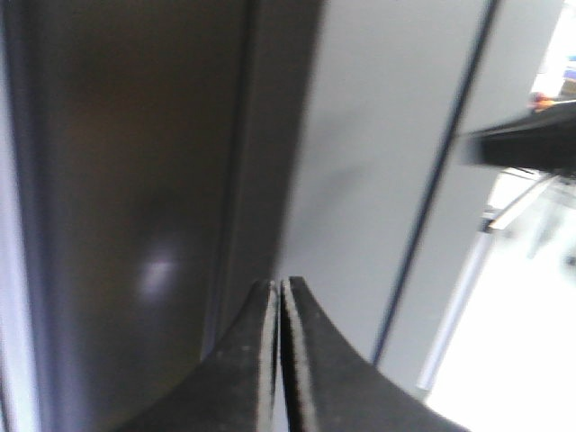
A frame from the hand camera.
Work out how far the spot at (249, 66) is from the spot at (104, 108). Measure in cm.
7.5
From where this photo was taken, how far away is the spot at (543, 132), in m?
0.350
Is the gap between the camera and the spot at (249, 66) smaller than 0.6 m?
yes
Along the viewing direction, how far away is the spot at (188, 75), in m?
0.221
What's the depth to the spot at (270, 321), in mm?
95
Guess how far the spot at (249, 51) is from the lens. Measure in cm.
22.5
